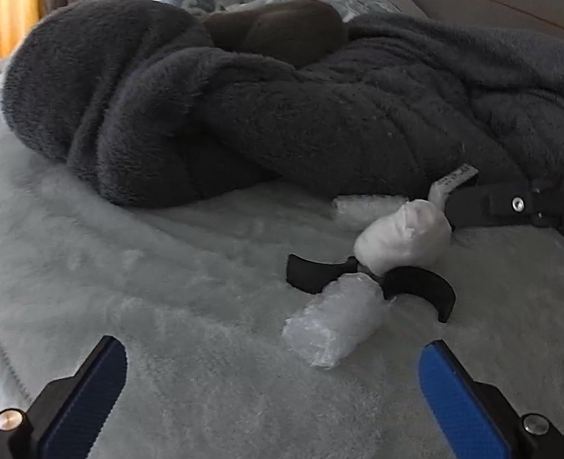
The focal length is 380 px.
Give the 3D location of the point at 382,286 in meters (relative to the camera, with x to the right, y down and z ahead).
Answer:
(0.068, 0.038, 0.249)

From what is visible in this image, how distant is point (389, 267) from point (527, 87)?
326mm

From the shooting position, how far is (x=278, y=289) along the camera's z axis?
9.50 inches

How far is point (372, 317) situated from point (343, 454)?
2.95 inches

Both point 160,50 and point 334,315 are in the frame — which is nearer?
point 334,315

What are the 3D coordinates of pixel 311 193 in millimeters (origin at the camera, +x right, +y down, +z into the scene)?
(29, -35, 367)

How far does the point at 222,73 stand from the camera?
10.41 inches

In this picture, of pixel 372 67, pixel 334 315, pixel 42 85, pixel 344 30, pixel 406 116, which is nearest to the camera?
pixel 334 315

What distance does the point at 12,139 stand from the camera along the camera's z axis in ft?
1.252

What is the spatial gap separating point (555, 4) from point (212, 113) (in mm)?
1847

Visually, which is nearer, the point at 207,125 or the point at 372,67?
the point at 207,125

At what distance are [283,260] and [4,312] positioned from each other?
0.197m

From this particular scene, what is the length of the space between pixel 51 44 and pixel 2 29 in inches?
62.66

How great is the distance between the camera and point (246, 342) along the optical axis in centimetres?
19.5

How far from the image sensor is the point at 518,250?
32.0cm

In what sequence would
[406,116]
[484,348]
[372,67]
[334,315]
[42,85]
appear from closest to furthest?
1. [334,315]
2. [484,348]
3. [42,85]
4. [406,116]
5. [372,67]

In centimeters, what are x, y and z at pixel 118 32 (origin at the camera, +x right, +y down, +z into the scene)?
(-14.0, -17.1, 27.9)

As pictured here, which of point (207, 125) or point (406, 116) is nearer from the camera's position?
point (207, 125)

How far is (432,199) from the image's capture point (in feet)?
1.014

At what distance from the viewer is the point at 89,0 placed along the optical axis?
0.939 feet

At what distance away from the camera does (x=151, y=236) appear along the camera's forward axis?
26.5cm

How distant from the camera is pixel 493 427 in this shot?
6.8 centimetres

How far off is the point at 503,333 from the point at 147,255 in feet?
0.812
